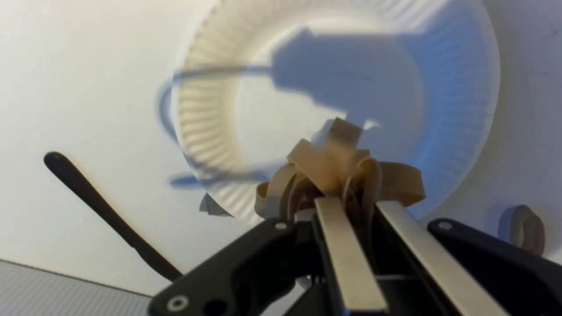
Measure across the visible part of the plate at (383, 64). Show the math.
Physical size ≈ 21.9 cm
Edges: (175, 111), (494, 111)
Size in pixels = 494 − 175 = 319 px
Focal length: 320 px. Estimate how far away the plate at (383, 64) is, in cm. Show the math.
Depth = focal length × physical size ÷ size in pixels = 320 × 21.9 ÷ 319 = 22.0 cm
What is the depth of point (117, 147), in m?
0.267
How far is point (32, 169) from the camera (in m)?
0.283
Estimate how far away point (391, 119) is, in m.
0.239
